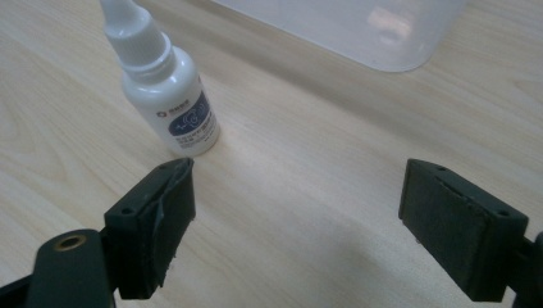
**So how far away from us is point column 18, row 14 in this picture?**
That's 20.5 centimeters.

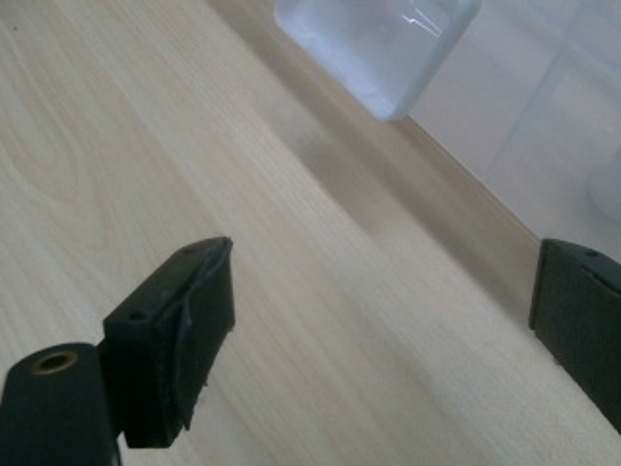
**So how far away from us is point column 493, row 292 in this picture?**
That's 17.0 centimeters.

